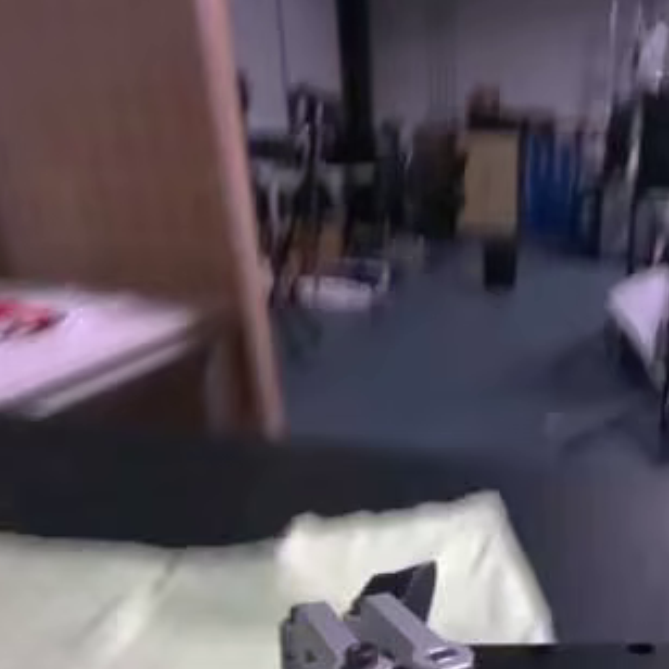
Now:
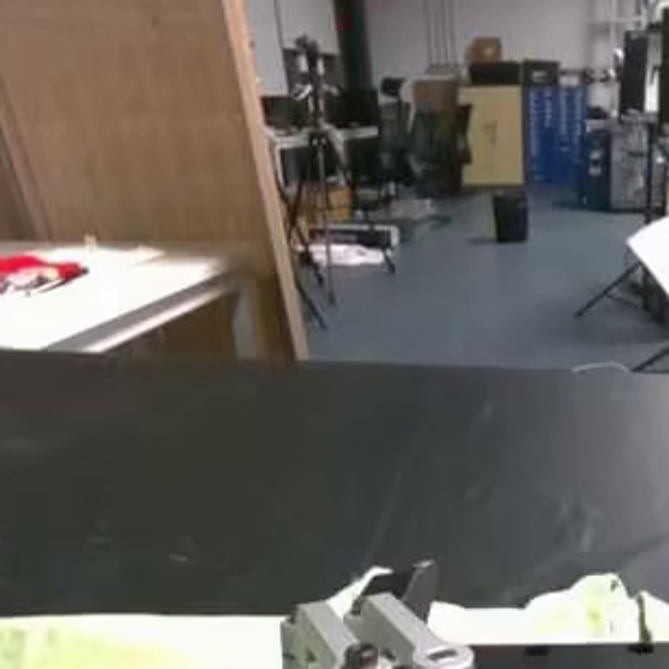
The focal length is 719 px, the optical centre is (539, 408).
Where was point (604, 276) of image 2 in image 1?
[586, 326]
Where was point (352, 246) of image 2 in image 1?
[342, 283]
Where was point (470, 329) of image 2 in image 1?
[451, 372]
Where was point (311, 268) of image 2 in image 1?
[297, 304]
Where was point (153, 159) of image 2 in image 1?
[139, 206]
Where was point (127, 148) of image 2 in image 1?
[114, 195]
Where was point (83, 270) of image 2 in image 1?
[61, 316]
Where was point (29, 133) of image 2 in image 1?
[20, 176]
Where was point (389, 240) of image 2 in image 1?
[379, 278]
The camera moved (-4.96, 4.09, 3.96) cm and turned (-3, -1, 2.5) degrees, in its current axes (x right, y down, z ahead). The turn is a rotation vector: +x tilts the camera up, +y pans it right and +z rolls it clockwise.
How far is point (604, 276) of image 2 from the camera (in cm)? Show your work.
Match in image 1: (586, 326)
Lens distortion: small
Without the rotation = (586, 326) rotated by (3, 1, -2.5) degrees = (595, 285)
Parallax in x = 595 - 604 = -9 px, too small to triangulate
Depth ≈ 417.2 cm
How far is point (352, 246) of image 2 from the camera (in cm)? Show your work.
Match in image 1: (342, 283)
Lens distortion: small
Without the rotation = (342, 283) rotated by (3, 1, -2.5) degrees = (347, 253)
Parallax in y = 253 - 246 = 7 px, too small to triangulate
Depth ≈ 489.4 cm
